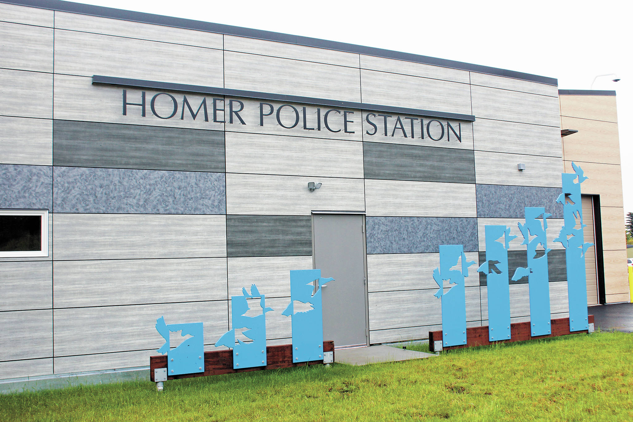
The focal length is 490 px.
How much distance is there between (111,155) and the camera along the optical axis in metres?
7.16

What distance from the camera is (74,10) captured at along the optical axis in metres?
7.14

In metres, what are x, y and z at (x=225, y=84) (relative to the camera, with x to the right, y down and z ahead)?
(-1.47, -2.04, 7.95)

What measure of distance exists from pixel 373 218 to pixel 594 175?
905 cm

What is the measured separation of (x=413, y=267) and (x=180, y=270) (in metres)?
4.14

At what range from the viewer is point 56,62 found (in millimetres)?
7012

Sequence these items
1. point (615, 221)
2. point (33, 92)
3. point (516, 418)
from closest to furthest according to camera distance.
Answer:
point (516, 418), point (33, 92), point (615, 221)

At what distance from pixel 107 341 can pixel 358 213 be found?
4.43m

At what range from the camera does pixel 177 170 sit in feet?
24.7

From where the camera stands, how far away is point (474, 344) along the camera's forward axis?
7.90 metres

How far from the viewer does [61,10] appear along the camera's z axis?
7074 mm

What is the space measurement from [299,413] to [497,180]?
6.89 metres

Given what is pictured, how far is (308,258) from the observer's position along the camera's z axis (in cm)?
822

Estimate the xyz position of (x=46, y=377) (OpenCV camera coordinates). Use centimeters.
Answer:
(-357, 220, 651)

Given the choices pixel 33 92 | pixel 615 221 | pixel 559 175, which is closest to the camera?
pixel 33 92

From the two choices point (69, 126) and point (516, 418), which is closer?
point (516, 418)

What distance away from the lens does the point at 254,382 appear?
20.0ft

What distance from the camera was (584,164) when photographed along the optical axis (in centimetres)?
1412

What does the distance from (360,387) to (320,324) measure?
118cm

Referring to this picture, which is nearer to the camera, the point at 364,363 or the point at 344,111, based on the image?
the point at 364,363

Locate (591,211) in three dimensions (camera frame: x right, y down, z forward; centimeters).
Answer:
(806, 1, 1447)

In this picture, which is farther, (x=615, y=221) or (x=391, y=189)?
(x=615, y=221)

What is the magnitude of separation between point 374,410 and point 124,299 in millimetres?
4017
